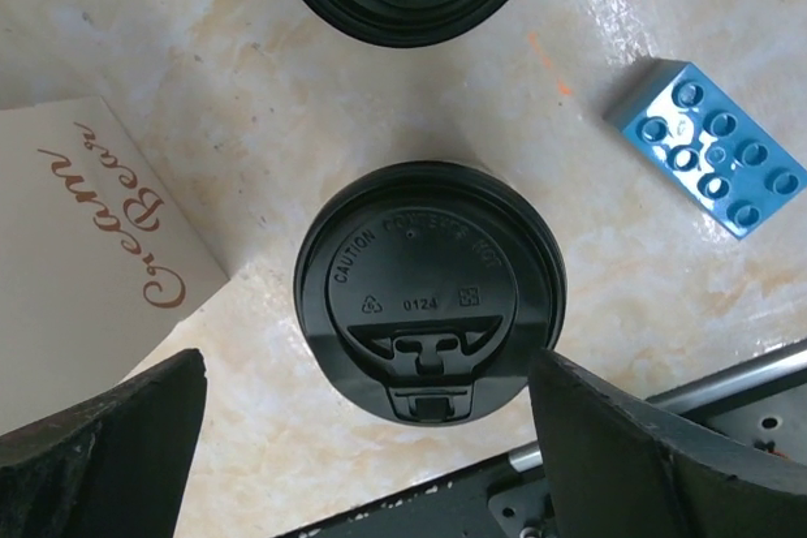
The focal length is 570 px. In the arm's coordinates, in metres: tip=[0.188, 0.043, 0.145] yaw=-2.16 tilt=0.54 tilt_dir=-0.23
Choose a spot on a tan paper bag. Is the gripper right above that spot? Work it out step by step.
Tan paper bag: at (22, 266)
Going straight down, the gripper lands at: (390, 308)
Error right in the picture ~ -0.133 m
Error up in the picture ~ 0.005 m
Picture right, in the arm's axes = (cos(yaw), sin(yaw)) = (cos(-2.16), sin(-2.16)) = (-0.556, -0.831)
Picture up, in the arm's axes = (-sin(yaw), cos(yaw)) = (0.831, -0.556)
Move = error right * picture right + error up * picture up = -0.133 * (-0.556, -0.831) + 0.005 * (0.831, -0.556) = (0.078, 0.108) m
New position = tip + move = (0.188, 0.043) + (0.078, 0.108) = (0.266, 0.151) m
Length of the move = sqrt(0.078**2 + 0.108**2) = 0.133 m
Lined up (within 0.02 m)? 0.133 >= 0.02, so no
